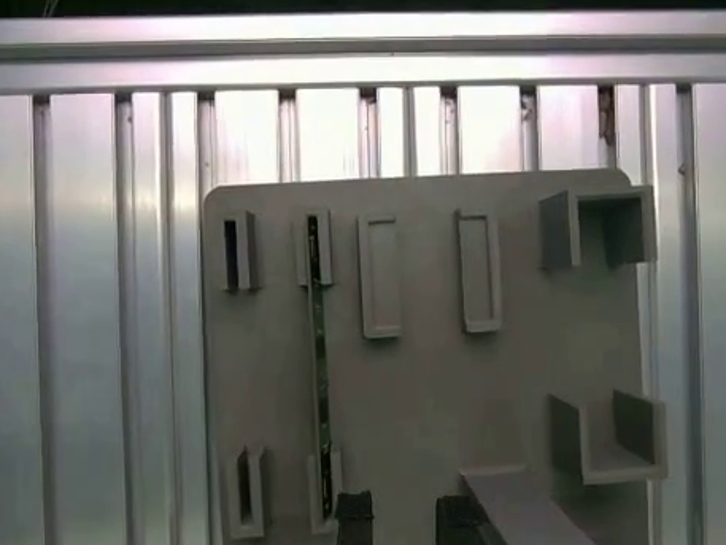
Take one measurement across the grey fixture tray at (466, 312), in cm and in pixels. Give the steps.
True span ≈ 20.9 cm
Edge pixels: (209, 410), (639, 390)
Apparent span = √((639 - 209)² + (410 - 390)²) = 430 px
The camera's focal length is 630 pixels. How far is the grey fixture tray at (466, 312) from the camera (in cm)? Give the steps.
Depth = focal length · true span / apparent span = 630 · 20.9 / 430 = 30.6 cm
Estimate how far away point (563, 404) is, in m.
0.284
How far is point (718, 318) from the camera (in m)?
0.313
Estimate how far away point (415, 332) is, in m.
0.300
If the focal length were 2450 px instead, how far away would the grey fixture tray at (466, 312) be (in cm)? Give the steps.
Depth = focal length · true span / apparent span = 2450 · 20.9 / 430 = 119.1 cm
